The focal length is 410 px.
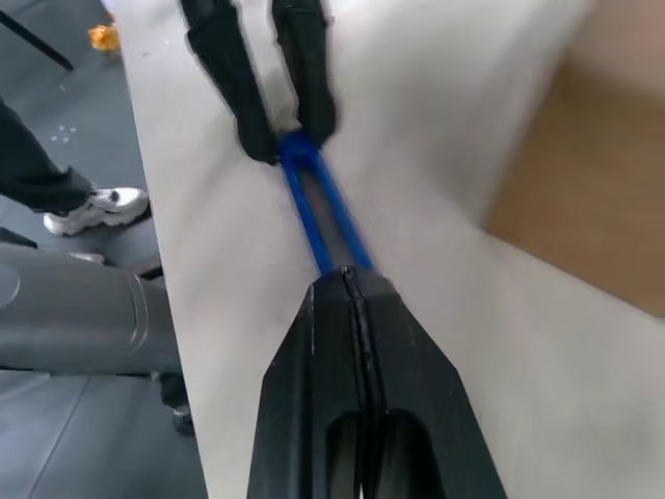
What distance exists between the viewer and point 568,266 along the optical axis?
11.8cm

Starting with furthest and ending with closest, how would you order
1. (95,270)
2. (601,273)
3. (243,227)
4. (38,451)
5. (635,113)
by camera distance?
1. (38,451)
2. (95,270)
3. (243,227)
4. (601,273)
5. (635,113)

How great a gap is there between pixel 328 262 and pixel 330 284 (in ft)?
0.14

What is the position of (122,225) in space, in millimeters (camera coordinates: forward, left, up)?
(1101, 557, 57)

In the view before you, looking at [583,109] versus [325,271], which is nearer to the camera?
[583,109]

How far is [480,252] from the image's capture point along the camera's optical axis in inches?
4.95

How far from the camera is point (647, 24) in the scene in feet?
0.26

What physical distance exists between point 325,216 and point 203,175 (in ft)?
0.17

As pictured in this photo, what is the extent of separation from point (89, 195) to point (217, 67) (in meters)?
1.09

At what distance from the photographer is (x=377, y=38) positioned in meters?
0.18

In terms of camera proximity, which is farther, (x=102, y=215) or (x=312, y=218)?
(x=102, y=215)

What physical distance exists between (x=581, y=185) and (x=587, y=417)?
0.06 meters

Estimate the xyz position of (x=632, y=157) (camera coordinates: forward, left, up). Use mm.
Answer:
(83, -63, 18)

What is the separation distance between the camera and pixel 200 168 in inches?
6.18

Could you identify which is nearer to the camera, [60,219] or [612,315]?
[612,315]

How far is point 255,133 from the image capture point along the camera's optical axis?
14.1cm

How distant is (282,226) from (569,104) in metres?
0.09

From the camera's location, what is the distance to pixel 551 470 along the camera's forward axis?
9.5 cm

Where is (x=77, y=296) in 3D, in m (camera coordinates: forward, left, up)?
(0.329, 0.203, -0.041)

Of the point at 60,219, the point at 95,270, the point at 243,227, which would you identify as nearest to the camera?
the point at 243,227

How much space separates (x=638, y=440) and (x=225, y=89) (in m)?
0.15

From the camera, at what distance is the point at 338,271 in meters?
0.09

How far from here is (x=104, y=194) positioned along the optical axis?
106.8 cm
